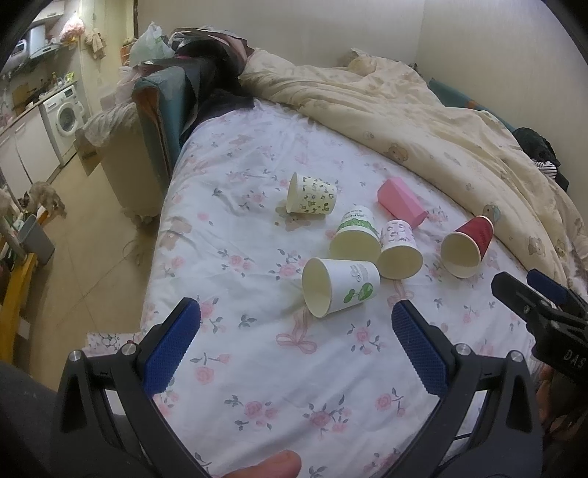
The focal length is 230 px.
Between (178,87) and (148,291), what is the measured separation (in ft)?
1.501

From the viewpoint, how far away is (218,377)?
0.641 ft

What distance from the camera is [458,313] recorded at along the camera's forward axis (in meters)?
0.277

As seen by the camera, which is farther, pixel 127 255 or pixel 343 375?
pixel 127 255

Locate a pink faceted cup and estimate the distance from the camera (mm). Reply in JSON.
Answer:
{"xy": [402, 205], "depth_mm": 383}

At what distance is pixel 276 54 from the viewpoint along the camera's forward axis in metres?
1.088

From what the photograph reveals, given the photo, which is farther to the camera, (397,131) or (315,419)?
(397,131)

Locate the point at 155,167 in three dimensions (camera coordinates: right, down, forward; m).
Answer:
(-0.347, -0.170, 0.464)

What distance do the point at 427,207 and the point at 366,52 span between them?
55.22 inches

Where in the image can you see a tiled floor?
(92,239)

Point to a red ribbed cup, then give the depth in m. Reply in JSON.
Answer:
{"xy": [467, 246], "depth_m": 0.291}

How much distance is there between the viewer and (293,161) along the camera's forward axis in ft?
1.599

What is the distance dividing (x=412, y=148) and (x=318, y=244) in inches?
14.64

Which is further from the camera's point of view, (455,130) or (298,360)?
(455,130)

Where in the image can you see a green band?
(358, 224)

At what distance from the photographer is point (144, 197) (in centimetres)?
74.8

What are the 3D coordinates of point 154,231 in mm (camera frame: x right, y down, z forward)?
(-653, -24, 900)

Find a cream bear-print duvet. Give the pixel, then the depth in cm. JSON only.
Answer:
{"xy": [422, 121], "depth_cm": 66.4}

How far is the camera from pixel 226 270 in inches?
11.66

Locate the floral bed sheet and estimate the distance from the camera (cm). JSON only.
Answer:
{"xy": [257, 367], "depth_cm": 21.4}

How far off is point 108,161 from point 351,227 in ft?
2.763

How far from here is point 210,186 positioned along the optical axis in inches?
15.33

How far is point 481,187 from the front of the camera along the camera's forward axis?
394 millimetres
